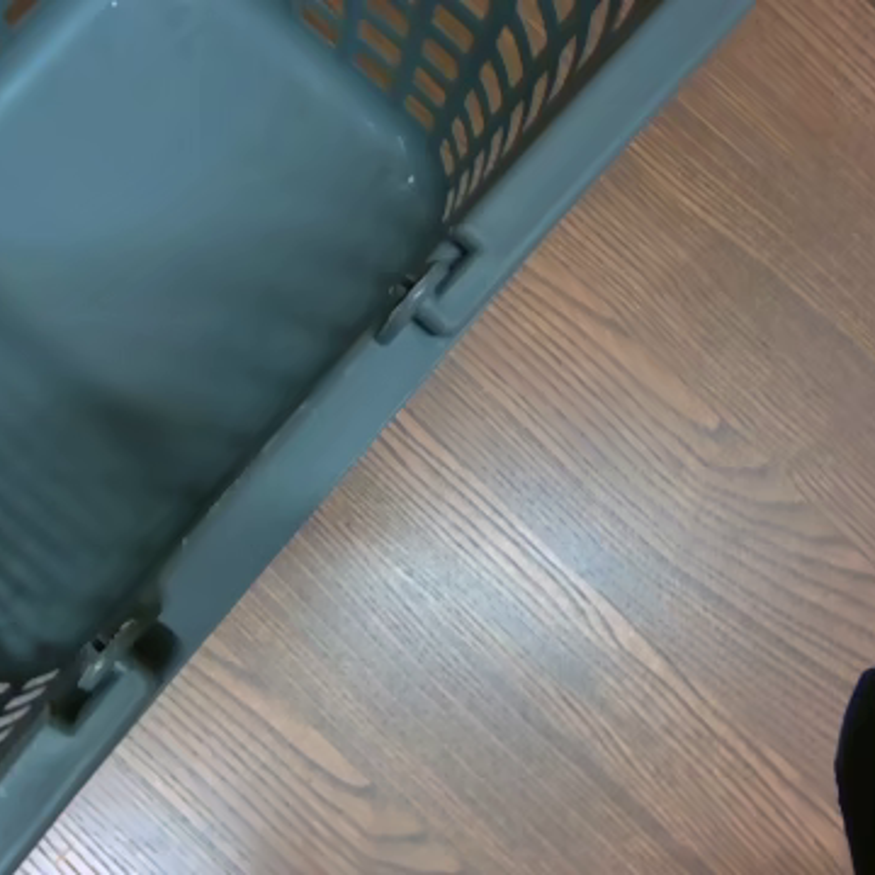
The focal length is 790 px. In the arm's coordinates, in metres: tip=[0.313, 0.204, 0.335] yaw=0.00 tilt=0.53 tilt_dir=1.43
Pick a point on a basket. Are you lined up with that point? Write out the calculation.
Basket: at (52, 258)
Spot straight below the gripper: (316, 544)
Offset right in the image ≈ -0.147 m
Offset up in the image ≈ 0.156 m
Image right, in the arm's axes = (cos(yaw), sin(yaw)) = (cos(0.00), sin(0.00)) = (1.000, 0.000)
Image up, in the arm's axes = (-sin(yaw), cos(yaw)) = (0.000, 1.000)
Move = offset right * image right + offset up * image up = -0.147 * (1.000, 0.000) + 0.156 * (0.000, 1.000) = (-0.147, 0.156) m
Goal = tip + move = (0.313, 0.204) + (-0.147, 0.156) = (0.166, 0.360) m
Length of the move = sqrt((-0.147)^2 + 0.156^2) = 0.214 m
Lined up (within 0.02 m)? 0.214 >= 0.02, so no
